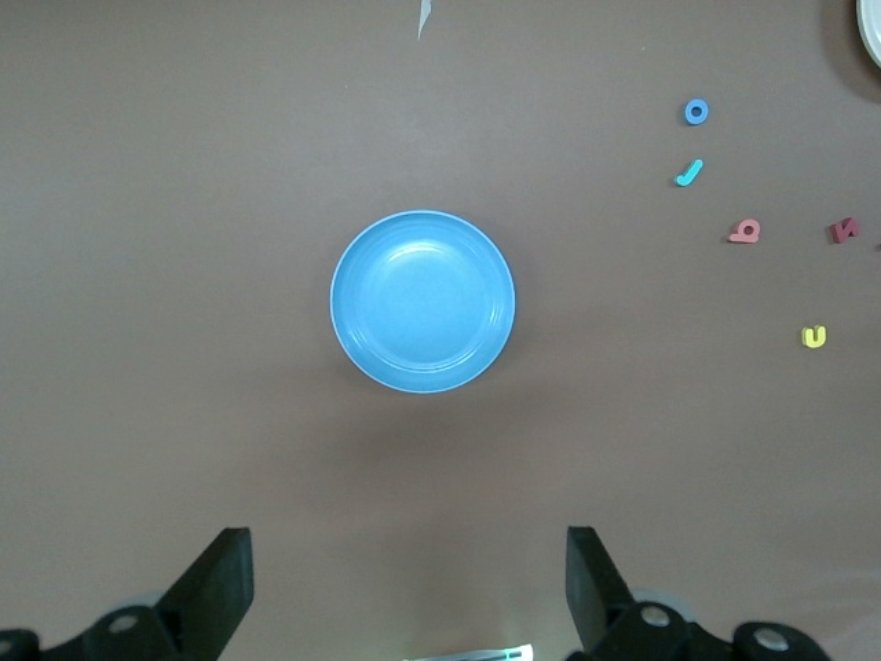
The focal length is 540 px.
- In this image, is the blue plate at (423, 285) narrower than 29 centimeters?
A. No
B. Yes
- B. Yes
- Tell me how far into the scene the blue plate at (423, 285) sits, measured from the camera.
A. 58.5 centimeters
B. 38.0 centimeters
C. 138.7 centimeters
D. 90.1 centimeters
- A. 58.5 centimeters
